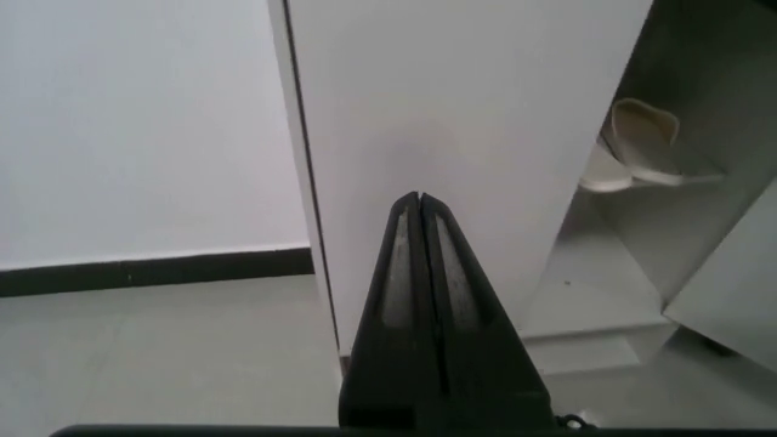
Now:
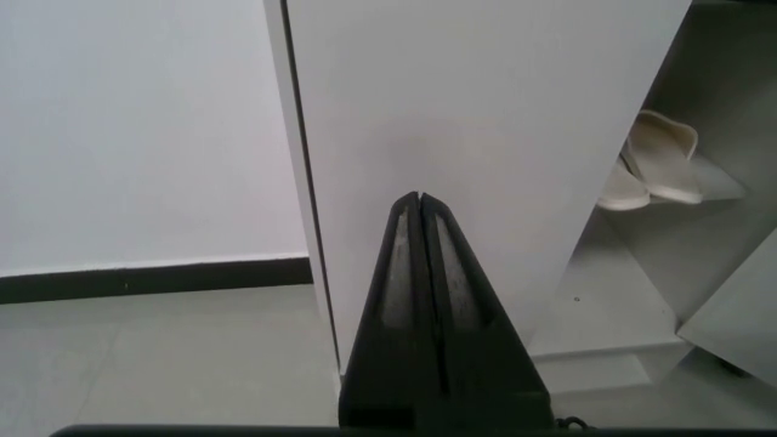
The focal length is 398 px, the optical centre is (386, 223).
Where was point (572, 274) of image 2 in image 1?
[562, 259]
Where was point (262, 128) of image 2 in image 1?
[262, 120]
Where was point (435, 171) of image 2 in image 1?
[429, 152]
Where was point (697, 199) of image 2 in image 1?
[677, 181]
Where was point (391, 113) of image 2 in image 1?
[387, 96]
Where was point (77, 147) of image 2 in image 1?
[81, 141]
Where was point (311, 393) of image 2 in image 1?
[312, 378]
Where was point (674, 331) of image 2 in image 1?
[660, 312]
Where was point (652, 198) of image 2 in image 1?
[634, 181]
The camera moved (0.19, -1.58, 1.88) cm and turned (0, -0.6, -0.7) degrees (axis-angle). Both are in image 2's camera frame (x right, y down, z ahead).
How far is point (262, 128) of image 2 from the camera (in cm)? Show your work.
Same point in image 1: (262, 120)
Lens distortion: small
Without the rotation = (262, 120) rotated by (0, 0.6, 0.7) degrees = (268, 119)
Disparity in y = 119 - 128 = -9 px, too small to triangulate
Depth by eye: about 49.9 cm
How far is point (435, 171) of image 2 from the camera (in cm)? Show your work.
Same point in image 1: (429, 152)
Lens distortion: small
Without the rotation = (429, 152) rotated by (0, 0.6, 0.7) degrees = (434, 152)
Disparity in y = 152 - 171 = -19 px
Pixels from centre = 152 - 223 = -71 px
Depth = (focal length * move down - pixels from centre * move ahead) / disparity = (398 * (-1.58) - (-71) * 1.88) / (-19) = (-628.84 - (-133.48)) / (-19) = -495.36 / (-19) = 26.1 cm
